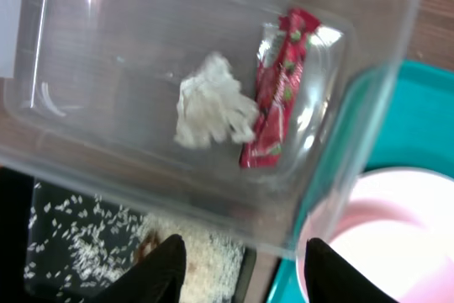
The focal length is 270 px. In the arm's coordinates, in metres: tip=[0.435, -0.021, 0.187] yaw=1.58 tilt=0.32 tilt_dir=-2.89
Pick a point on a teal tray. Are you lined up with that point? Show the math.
Teal tray: pixel (448, 131)
Spot straight below the gripper: (259, 163)
Offset right in the picture ≈ 0.174 m
Offset up in the picture ≈ 0.031 m
Picture right, in the arm's axes = (cos(yaw), sin(yaw)) = (cos(1.58), sin(1.58)) = (-0.009, 1.000)
Picture up, in the arm's axes = (-sin(yaw), cos(yaw)) = (-1.000, -0.009)
Move = offset right · picture right + offset up · picture up = 0.174 · (-0.009, 1.000) + 0.031 · (-1.000, -0.009) = (-0.033, 0.174) m
Target = tip + move = (0.435, -0.021) + (-0.033, 0.174) = (0.402, 0.153) m
Length of the move = √((-0.033)² + 0.174²) = 0.177 m
Lined up (within 0.02 m)? 0.177 ≥ 0.02, so no
